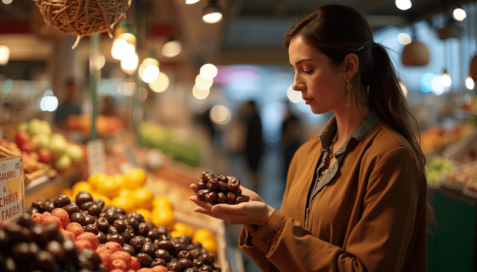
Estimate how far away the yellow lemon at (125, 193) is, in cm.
227.1
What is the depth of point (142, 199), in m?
2.244
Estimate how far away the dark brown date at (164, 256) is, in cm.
150.6
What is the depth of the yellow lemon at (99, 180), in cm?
229.6
